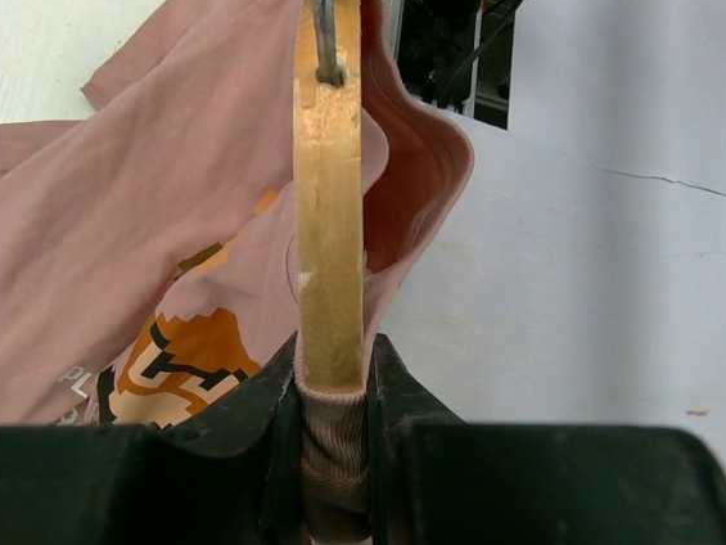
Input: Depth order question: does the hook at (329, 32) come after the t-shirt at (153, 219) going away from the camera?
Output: no
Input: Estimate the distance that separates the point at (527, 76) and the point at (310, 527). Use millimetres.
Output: 480
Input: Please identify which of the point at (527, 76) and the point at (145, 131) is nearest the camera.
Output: point at (145, 131)
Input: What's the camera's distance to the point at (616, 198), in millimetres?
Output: 483
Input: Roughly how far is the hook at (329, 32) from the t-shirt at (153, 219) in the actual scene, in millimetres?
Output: 276
